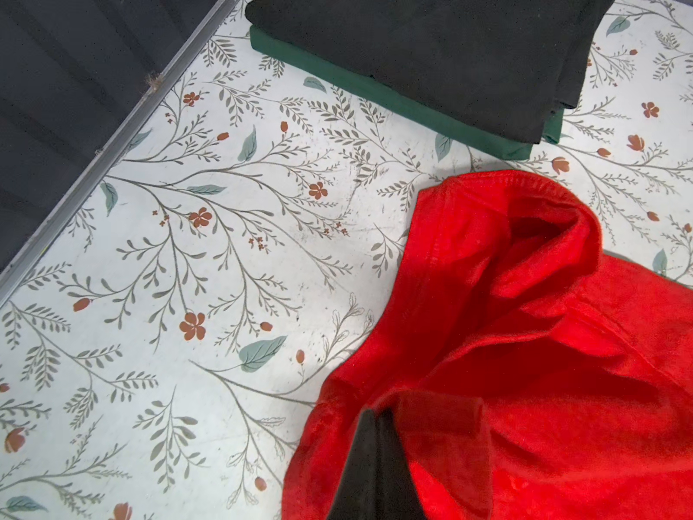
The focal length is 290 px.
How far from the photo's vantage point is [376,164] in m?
0.24

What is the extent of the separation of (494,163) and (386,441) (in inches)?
8.86

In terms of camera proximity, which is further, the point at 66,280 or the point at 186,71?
the point at 186,71

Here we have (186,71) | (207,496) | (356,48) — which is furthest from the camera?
(186,71)

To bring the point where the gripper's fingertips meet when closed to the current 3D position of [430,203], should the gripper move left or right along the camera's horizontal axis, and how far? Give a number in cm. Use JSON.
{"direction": "right", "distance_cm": 5.7}

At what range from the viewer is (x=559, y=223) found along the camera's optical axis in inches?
7.61

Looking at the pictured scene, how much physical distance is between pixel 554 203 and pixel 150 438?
0.30m

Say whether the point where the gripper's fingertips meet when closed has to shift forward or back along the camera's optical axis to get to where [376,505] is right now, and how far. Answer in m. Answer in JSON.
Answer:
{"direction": "back", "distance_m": 0.033}

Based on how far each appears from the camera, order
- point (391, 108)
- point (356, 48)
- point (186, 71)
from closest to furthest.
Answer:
point (356, 48), point (391, 108), point (186, 71)

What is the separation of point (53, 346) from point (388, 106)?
0.952 ft

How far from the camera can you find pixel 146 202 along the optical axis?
24.1cm

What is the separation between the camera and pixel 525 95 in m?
0.20

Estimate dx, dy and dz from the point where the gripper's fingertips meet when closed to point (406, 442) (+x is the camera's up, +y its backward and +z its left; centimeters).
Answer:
(-0.5, -0.1, -1.1)

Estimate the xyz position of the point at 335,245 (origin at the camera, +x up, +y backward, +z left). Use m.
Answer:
(0.010, -0.221, 0.007)

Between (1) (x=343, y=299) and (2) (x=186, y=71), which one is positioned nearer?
(1) (x=343, y=299)

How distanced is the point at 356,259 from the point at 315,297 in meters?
0.04

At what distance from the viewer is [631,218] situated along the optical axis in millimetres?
211

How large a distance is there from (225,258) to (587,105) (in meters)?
0.33

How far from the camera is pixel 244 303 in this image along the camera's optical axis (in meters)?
0.21

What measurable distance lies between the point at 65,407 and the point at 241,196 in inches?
6.61

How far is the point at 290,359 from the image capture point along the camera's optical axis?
20.1 cm

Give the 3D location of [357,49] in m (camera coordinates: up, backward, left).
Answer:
(0.151, -0.223, -0.010)

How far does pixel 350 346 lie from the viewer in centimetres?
20.1

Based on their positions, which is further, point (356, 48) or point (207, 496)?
point (356, 48)

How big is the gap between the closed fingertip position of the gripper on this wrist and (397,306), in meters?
0.11

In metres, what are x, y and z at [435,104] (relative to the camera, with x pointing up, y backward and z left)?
(0.110, -0.214, -0.068)

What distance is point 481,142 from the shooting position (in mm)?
223
